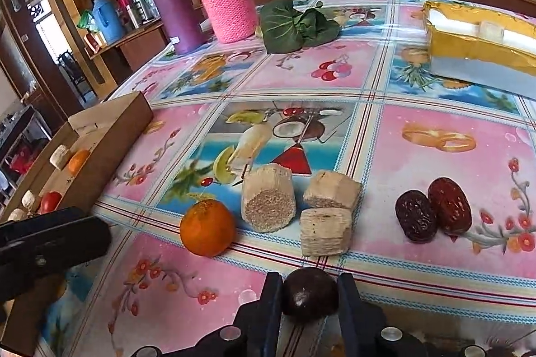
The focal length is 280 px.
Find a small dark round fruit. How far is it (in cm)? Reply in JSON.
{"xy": [309, 295], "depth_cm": 11.3}
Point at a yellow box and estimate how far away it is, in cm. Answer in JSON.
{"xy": [514, 64], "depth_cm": 16.5}
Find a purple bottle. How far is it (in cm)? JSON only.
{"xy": [173, 5], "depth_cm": 34.8}
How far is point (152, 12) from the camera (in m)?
1.171
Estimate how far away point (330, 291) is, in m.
0.116
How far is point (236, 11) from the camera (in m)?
0.342
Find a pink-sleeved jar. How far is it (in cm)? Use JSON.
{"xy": [225, 3], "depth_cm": 32.5}
